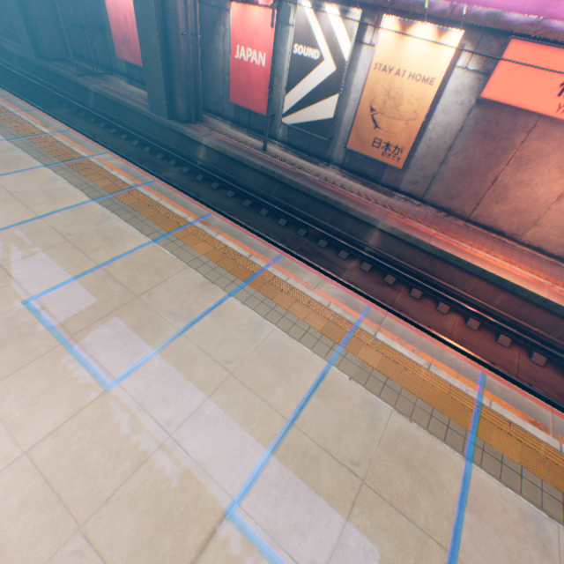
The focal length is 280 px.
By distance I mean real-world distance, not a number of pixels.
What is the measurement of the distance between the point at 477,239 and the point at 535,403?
699 centimetres

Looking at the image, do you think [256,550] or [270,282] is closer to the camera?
[256,550]

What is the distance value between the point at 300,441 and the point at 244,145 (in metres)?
13.9

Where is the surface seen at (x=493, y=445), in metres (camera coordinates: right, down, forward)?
(4.19, 3.23, 5.57)

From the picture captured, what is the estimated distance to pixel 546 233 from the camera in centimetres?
1060

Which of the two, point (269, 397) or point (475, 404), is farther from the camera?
point (475, 404)

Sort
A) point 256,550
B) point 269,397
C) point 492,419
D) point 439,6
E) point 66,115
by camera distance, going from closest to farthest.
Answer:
1. point 256,550
2. point 269,397
3. point 492,419
4. point 439,6
5. point 66,115

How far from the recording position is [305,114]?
1293 cm

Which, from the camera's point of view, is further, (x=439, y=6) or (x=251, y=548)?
(x=439, y=6)

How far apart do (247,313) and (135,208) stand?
564cm

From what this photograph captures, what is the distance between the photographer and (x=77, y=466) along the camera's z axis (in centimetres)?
434

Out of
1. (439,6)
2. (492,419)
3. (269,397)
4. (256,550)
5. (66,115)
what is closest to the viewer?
(256,550)

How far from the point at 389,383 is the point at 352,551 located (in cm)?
299

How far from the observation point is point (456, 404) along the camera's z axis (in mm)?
6070

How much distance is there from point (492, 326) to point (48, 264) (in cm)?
1330

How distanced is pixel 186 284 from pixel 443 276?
9.29 metres

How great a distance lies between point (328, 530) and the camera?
14.0 ft

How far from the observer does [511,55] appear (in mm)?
8766

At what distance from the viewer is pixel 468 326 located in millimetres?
9516

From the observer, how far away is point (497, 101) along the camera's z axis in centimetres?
947

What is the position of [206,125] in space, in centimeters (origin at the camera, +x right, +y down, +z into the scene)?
(-421, -875, 1577)

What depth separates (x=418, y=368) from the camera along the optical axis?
258 inches

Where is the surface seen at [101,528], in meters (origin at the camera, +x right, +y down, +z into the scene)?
(-2.50, 3.41, 3.91)
